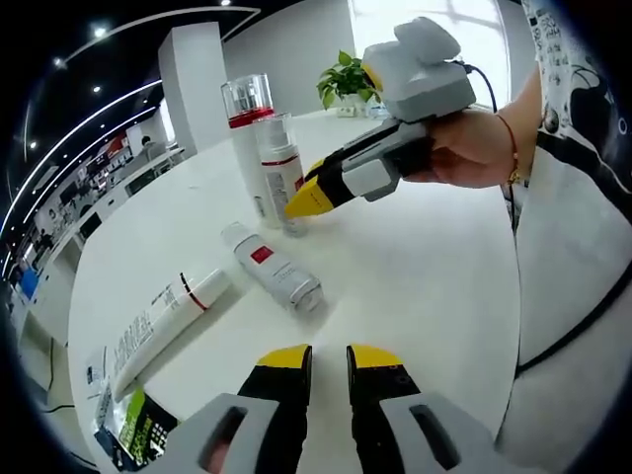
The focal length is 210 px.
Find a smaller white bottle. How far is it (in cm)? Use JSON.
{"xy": [294, 288], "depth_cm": 13.2}
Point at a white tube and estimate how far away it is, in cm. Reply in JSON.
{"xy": [188, 296], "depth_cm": 13.6}
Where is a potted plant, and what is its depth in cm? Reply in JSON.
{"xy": [343, 81], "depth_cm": 76.7}
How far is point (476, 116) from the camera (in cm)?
9.2
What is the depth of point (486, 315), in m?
0.12
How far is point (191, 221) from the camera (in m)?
0.28
